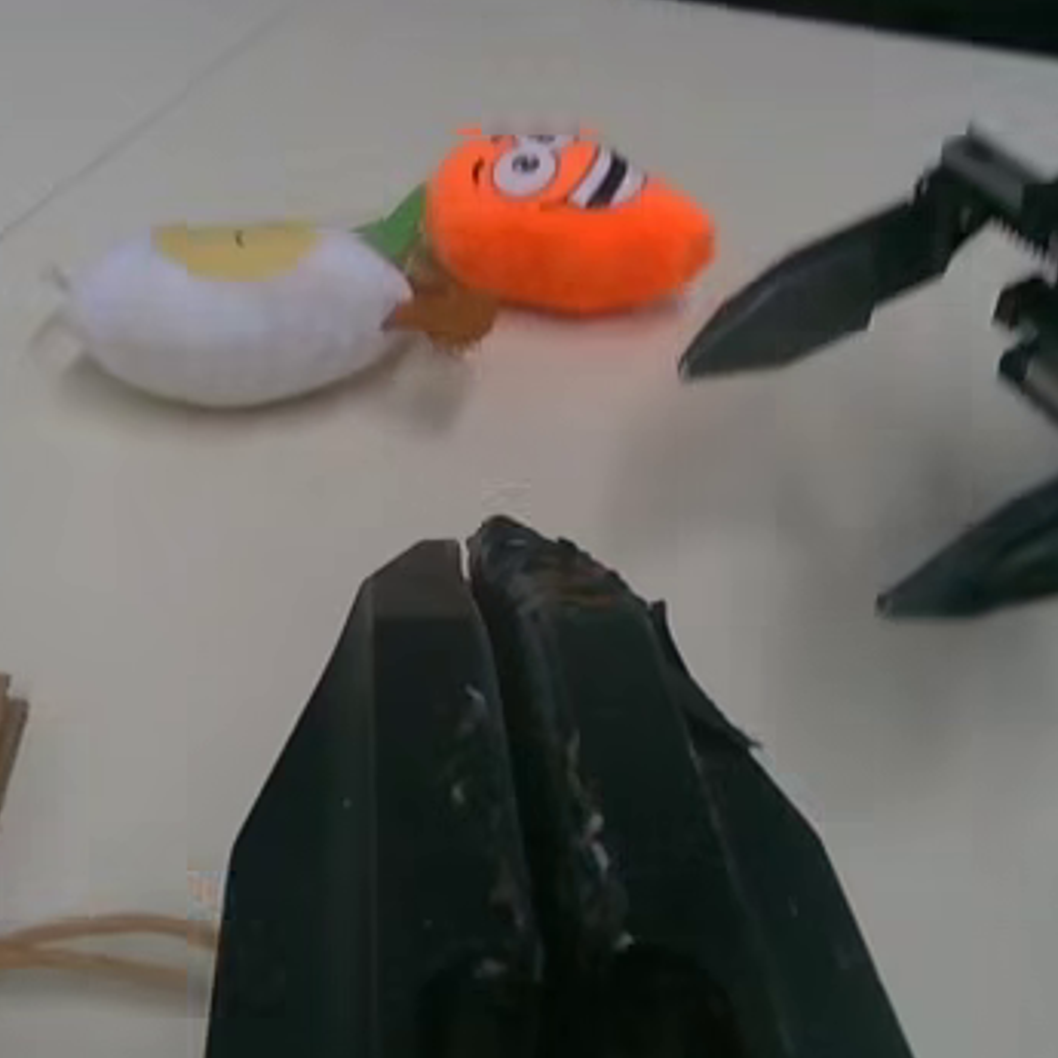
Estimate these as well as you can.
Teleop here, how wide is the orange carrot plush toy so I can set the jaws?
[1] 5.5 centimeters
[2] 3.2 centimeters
[1]

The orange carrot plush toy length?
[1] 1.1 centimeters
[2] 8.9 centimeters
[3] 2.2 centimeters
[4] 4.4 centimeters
[2]

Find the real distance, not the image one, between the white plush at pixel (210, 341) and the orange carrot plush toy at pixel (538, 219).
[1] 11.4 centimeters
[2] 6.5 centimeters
[1]

